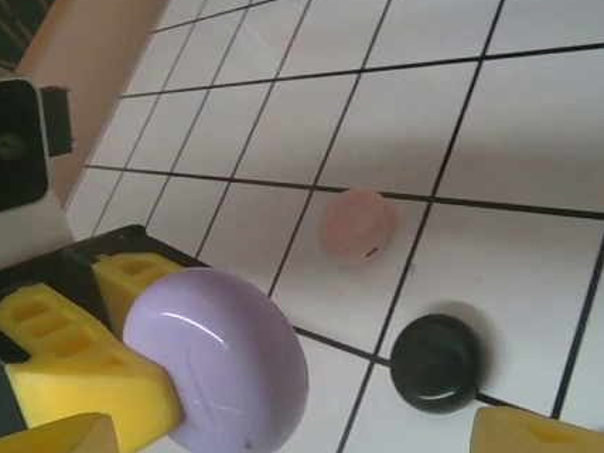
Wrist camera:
Which image half, left or right, should the arm drop a lid in so it shares a side with the closed black case seen at (437,363)? Answer in JSON.
=> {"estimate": "right"}
If the camera pans left, does the closed black case seen at (437,363) leave the frame later or earlier than whatever is at the centre right now? Answer in JSON.
=> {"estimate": "earlier"}
